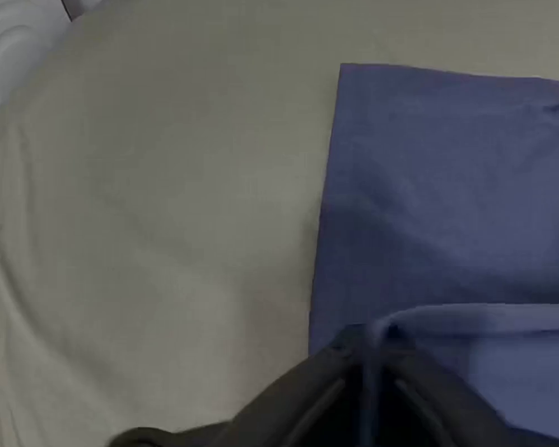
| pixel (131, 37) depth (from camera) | 43.1 centimeters |
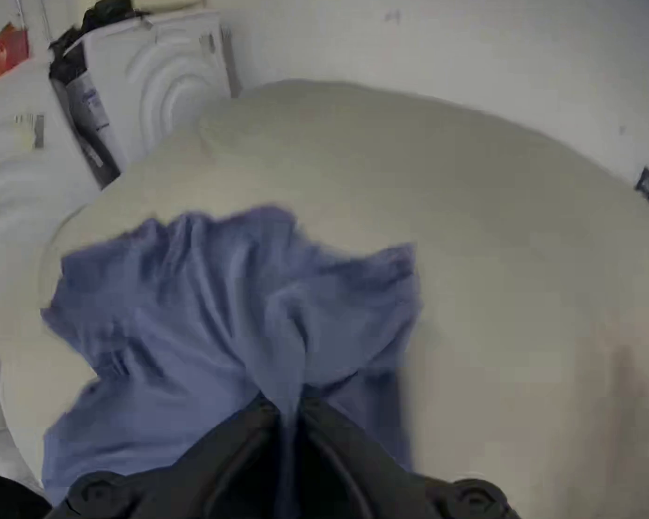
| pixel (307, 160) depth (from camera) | 36.7 centimeters |
